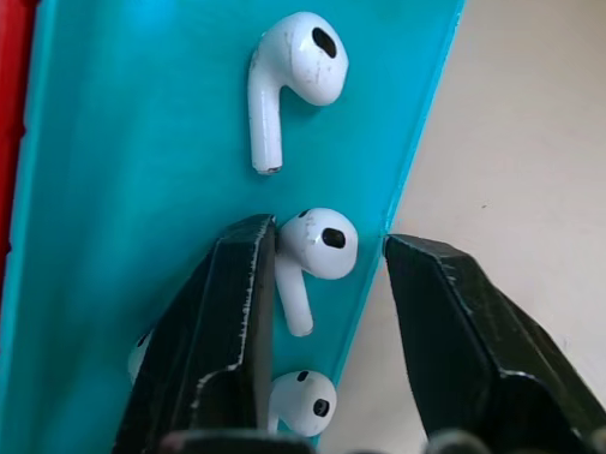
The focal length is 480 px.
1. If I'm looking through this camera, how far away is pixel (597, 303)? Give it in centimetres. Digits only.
13.2
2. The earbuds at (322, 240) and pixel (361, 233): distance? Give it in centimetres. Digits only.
1.8
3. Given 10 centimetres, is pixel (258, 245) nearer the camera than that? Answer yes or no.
Yes
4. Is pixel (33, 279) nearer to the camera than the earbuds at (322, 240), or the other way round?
pixel (33, 279)
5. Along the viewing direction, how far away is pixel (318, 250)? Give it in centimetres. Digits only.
9.4
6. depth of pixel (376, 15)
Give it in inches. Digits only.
3.7
